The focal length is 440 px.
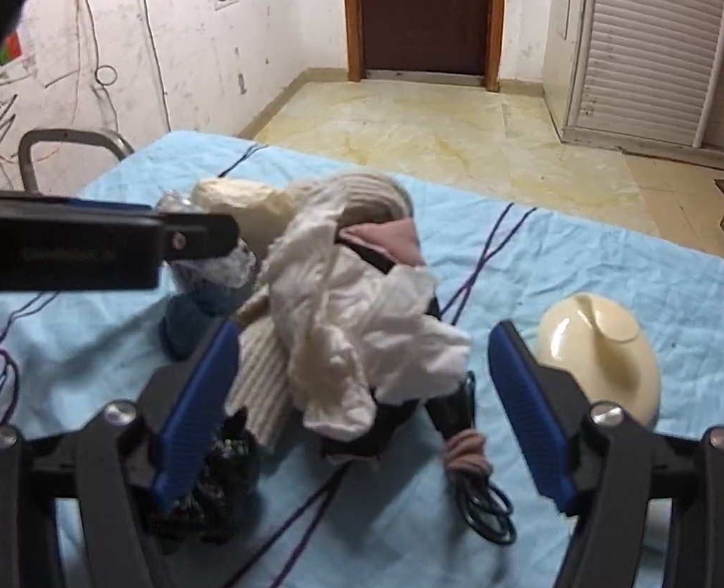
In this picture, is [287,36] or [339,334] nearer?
[339,334]

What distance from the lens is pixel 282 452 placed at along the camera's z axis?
0.17 meters

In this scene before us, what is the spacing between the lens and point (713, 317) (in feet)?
0.62

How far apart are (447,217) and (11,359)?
27.7cm

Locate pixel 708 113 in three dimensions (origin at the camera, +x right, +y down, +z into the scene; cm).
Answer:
(167.1, -77.3, 147.0)

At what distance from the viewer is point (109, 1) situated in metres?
0.86

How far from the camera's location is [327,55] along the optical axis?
7.668 feet

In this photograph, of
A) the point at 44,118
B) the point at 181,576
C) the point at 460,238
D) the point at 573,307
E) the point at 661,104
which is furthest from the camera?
the point at 661,104

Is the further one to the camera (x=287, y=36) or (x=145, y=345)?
(x=287, y=36)

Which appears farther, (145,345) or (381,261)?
(145,345)

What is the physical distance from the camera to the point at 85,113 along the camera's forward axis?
925 millimetres

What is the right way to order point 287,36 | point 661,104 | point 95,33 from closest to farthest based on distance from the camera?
point 95,33
point 661,104
point 287,36

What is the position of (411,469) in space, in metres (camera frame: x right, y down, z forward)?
(0.019, 0.069, 0.161)

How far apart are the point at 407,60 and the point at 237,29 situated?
44.07 inches

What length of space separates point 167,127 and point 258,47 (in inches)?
31.62

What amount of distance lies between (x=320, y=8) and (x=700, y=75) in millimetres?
2077

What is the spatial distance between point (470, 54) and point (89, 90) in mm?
2063

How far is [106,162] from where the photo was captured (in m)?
1.06

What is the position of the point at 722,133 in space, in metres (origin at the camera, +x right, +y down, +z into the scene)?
(1.840, -0.716, 1.542)

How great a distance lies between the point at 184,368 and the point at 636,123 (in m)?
2.18

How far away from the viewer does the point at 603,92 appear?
1582mm

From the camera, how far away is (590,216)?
1435 millimetres

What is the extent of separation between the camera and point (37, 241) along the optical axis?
0.09 metres
